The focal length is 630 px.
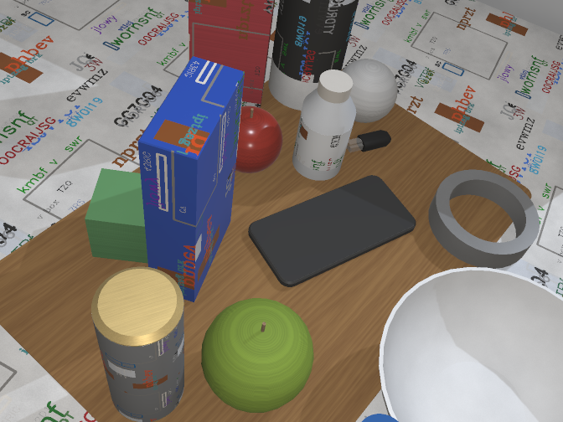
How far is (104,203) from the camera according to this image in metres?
0.514

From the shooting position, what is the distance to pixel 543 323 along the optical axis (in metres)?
0.515

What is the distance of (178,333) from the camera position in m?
0.386

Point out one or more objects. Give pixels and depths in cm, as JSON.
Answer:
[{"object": "box", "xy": [191, 172], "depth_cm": 40.0}, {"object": "can", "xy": [142, 341], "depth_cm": 36.3}, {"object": "bottle", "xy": [324, 127], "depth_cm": 57.1}, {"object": "plug", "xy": [369, 141], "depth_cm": 65.2}]

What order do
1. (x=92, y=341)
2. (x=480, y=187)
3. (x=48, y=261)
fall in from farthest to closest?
1. (x=480, y=187)
2. (x=48, y=261)
3. (x=92, y=341)

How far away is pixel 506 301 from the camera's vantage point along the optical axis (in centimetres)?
52.1

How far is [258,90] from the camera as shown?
0.629 meters

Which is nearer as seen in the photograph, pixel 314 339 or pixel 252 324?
pixel 252 324

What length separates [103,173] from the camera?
0.532 metres

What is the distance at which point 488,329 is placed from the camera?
0.528 meters

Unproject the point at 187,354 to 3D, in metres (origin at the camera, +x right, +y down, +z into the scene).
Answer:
(-0.074, 0.113, 0.501)

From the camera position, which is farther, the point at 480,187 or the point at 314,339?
the point at 480,187

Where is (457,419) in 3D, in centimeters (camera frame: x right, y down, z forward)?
(13.7, 16.3, 49.0)

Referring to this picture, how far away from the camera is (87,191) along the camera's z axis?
0.587 meters

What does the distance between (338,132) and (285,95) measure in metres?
0.123

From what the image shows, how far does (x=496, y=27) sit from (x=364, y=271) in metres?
0.451

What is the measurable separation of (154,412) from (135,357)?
93mm

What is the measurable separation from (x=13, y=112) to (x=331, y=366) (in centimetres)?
39.7
